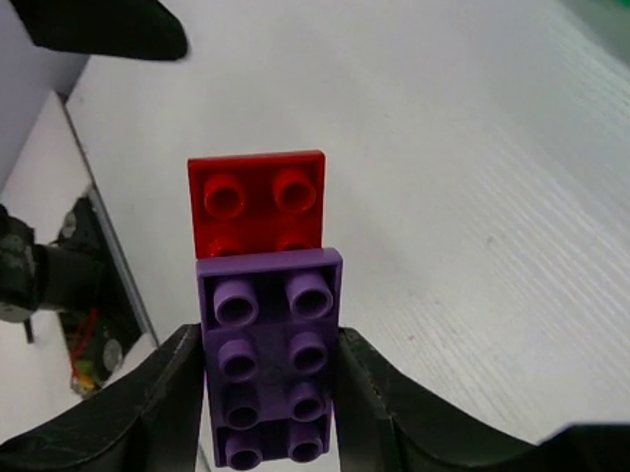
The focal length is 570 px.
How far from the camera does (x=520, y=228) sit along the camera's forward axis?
29.2cm

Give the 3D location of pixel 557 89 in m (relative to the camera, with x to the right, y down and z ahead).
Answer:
(0.120, -0.072, 0.292)

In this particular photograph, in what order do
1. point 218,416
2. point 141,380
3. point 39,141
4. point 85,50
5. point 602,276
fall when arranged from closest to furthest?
point 141,380, point 218,416, point 85,50, point 602,276, point 39,141

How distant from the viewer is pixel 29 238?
1.546 feet

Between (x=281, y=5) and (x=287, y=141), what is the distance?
11.3cm

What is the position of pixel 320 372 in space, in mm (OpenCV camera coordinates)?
(1, 33, 138)

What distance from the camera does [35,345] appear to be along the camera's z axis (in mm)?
626

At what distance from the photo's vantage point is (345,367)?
116 millimetres

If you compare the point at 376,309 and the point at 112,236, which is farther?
the point at 112,236

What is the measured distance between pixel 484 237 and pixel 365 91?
0.129m

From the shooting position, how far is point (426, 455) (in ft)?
0.206

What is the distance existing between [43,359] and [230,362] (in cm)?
56.6

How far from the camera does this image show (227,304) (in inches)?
4.91

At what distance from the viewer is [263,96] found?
436mm

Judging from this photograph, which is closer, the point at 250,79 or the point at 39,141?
the point at 250,79

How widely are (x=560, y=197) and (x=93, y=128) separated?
19.79 inches

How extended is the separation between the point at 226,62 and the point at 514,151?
26.7cm

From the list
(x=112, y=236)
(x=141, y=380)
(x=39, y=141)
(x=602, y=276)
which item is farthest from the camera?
(x=39, y=141)

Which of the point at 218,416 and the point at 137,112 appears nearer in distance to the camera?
the point at 218,416

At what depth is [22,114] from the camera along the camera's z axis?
698 millimetres

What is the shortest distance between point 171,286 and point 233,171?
367 millimetres

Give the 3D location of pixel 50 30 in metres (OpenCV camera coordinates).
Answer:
(-0.095, -0.074, 0.198)

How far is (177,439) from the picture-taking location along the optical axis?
100 millimetres
